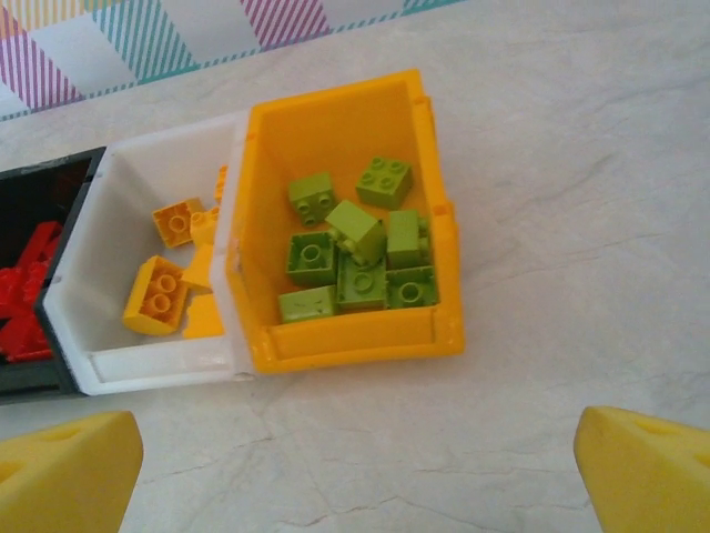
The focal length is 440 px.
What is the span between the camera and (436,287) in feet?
0.777

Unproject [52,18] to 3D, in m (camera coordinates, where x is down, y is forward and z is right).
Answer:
(-0.287, 0.497, -0.341)

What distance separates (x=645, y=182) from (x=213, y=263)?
0.919 ft

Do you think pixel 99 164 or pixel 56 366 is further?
pixel 99 164

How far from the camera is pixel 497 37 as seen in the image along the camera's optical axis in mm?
403

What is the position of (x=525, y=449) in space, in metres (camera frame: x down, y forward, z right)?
(0.094, 0.225, 0.091)

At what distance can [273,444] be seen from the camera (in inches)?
10.27

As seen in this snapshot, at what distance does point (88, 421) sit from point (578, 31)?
45.3cm

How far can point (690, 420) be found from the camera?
21.3 centimetres

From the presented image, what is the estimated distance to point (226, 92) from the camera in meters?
0.473

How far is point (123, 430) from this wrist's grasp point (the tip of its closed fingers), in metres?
0.048

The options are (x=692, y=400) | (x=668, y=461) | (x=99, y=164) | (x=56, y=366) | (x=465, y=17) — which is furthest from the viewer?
(x=465, y=17)

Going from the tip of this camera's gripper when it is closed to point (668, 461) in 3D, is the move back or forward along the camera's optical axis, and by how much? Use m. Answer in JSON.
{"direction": "back", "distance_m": 0.026}

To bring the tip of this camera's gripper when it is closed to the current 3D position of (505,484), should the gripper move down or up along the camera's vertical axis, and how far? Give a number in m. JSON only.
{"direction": "down", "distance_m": 0.075}

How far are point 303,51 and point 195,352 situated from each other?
1.189 ft

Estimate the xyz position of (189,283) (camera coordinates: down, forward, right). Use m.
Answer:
(0.011, 0.306, -0.113)

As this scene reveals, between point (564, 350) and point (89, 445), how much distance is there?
0.238 metres

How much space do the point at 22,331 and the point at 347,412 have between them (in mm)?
247

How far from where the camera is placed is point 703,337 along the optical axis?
0.754ft

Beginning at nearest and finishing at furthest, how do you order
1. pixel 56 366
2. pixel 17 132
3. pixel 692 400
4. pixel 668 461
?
pixel 668 461 < pixel 692 400 < pixel 56 366 < pixel 17 132

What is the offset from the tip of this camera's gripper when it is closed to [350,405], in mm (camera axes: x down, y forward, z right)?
(47, 168, -1)

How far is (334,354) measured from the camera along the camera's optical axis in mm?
242

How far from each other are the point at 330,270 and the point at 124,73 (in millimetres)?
460

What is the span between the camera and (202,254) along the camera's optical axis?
1.020 feet

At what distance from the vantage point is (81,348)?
26.8cm

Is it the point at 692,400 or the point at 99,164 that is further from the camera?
the point at 99,164
